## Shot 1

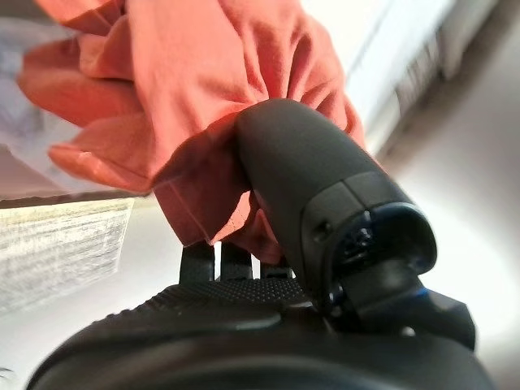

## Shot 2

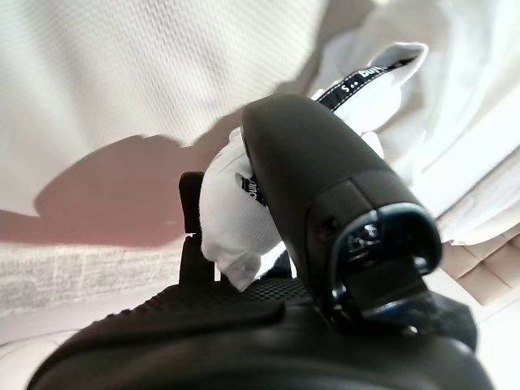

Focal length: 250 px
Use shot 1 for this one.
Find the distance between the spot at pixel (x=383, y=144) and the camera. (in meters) Approximately 1.7 metres
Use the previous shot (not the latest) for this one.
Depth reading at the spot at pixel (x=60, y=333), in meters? Approximately 1.3 metres
